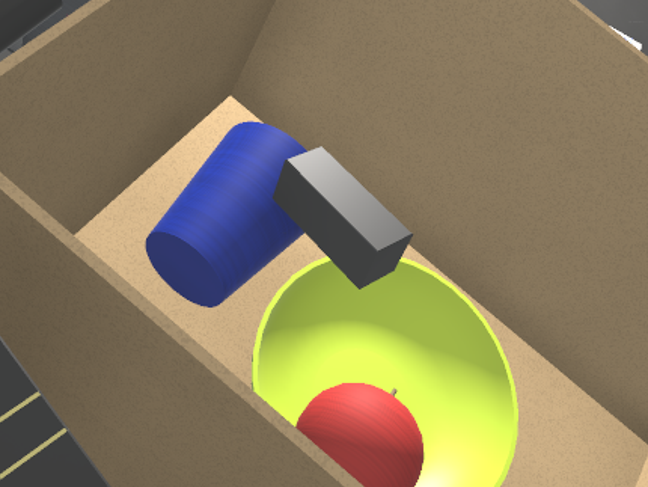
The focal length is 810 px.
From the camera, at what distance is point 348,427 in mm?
385

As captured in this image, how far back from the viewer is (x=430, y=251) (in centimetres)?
55.3

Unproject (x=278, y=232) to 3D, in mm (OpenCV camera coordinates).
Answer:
(-26, -6, 454)

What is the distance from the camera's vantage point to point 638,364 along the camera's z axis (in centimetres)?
51.7

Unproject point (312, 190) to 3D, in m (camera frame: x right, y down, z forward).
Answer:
(-0.006, -0.027, 0.418)

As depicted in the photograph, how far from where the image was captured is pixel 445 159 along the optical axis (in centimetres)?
49.0

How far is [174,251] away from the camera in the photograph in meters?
0.436

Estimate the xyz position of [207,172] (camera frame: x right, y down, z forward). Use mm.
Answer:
(-66, -40, 454)

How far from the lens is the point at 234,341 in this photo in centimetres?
48.1

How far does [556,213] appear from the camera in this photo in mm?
472

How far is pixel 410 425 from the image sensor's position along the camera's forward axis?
1.305 ft

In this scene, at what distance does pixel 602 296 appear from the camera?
0.496m
